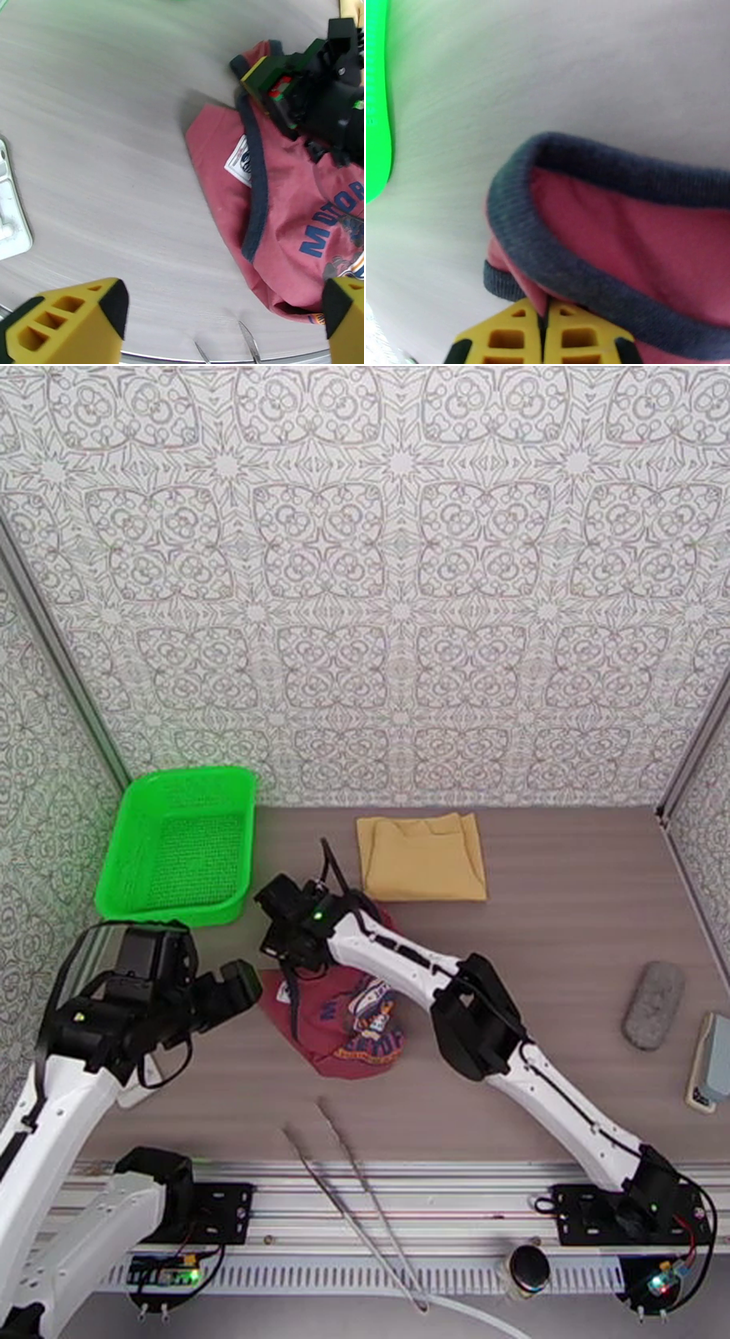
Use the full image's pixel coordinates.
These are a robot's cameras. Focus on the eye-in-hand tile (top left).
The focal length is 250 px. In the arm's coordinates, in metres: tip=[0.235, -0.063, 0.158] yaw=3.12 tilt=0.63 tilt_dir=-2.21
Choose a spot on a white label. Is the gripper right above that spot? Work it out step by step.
White label: at (240, 162)
Going straight down, the gripper lands at: (156, 230)
Offset right in the picture ≈ 0.081 m
Offset up in the picture ≈ 0.067 m
Picture right, in the arm's axes = (cos(yaw), sin(yaw)) = (cos(3.12), sin(3.12)) = (-1.000, 0.022)
Picture up, in the arm's axes = (-sin(yaw), cos(yaw)) = (-0.022, -1.000)
Move = offset right × picture right + offset up × picture up = 0.081 × (-1.000, 0.022) + 0.067 × (-0.022, -1.000) = (-0.082, -0.065) m
Goal = tip + move = (0.235, -0.063) + (-0.082, -0.065) = (0.153, -0.128) m
Length of the move = √((-0.082)² + (-0.065)²) = 0.105 m
Lined up (within 0.02 m)? 0.105 ≥ 0.02, so no
